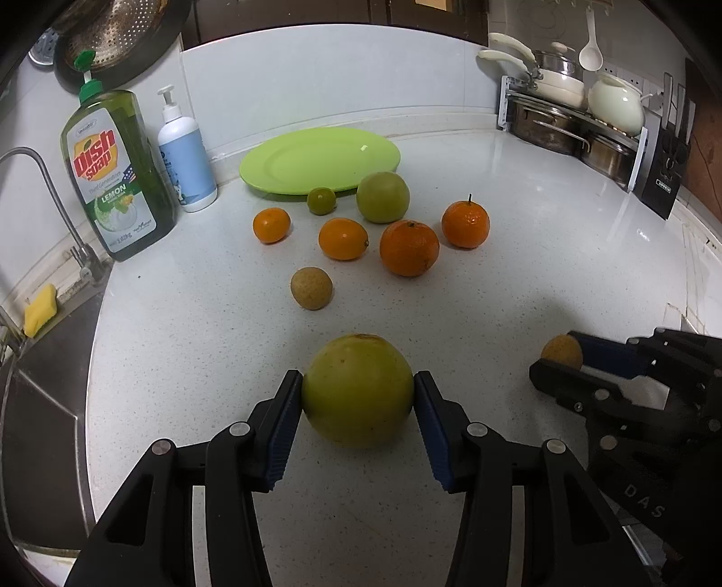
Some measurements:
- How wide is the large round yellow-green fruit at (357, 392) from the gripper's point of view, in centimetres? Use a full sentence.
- The width across the large round yellow-green fruit at (357, 392) works out to 4.3 centimetres.
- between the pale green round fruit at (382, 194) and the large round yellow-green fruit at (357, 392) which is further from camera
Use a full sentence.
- Measured from the camera, the farther of the pale green round fruit at (382, 194) and the large round yellow-green fruit at (357, 392) is the pale green round fruit.
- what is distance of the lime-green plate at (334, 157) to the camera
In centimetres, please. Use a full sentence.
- Seen from the camera, the lime-green plate at (334, 157) lies at a depth of 37.1 centimetres.
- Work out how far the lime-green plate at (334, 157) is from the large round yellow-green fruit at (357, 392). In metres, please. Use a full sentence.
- The direct distance between the lime-green plate at (334, 157) and the large round yellow-green fruit at (357, 392) works out to 0.376 metres.
